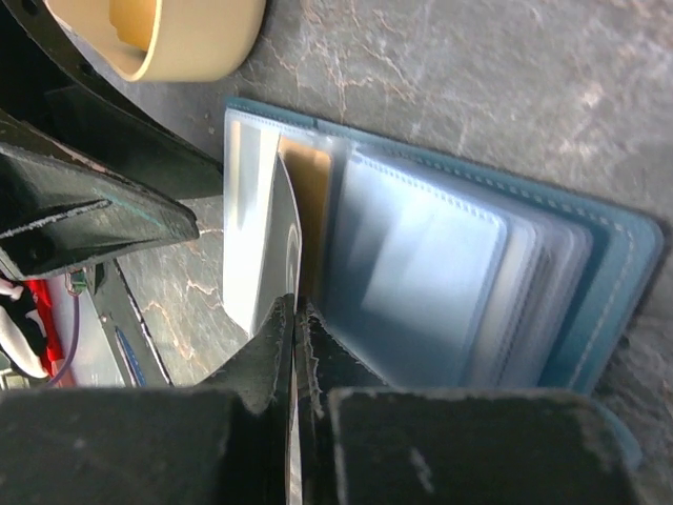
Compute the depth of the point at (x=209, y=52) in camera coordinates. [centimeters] 15.7 centimeters
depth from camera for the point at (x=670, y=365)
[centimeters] 9.2 centimeters
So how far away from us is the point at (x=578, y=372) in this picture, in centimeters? 10.1 centimeters
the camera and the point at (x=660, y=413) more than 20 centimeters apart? nope
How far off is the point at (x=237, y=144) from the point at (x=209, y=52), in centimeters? 3.4 centimeters
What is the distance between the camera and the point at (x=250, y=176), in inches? 6.7 inches
